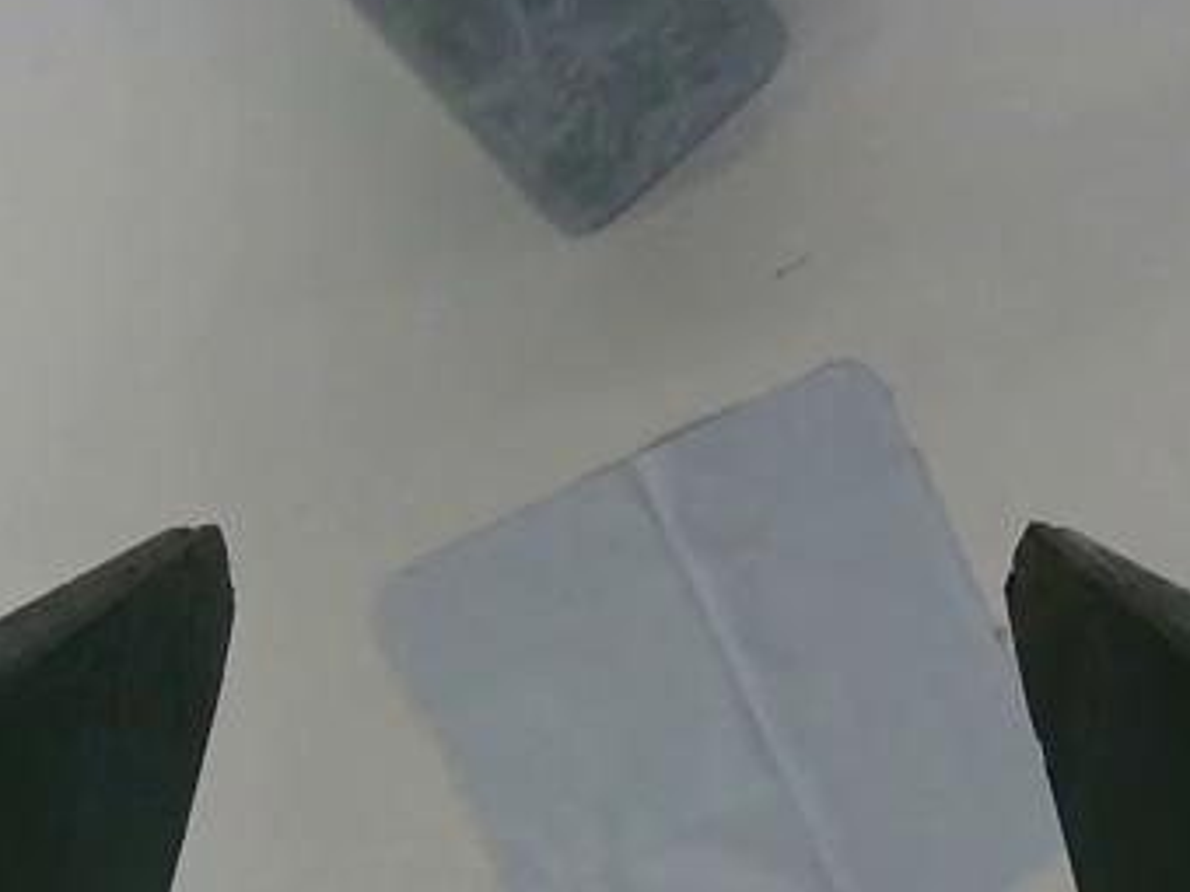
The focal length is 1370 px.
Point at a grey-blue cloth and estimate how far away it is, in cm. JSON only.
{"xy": [715, 680], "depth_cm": 33.3}
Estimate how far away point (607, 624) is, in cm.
33.0
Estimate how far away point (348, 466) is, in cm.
32.4
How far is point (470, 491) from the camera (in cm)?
32.7
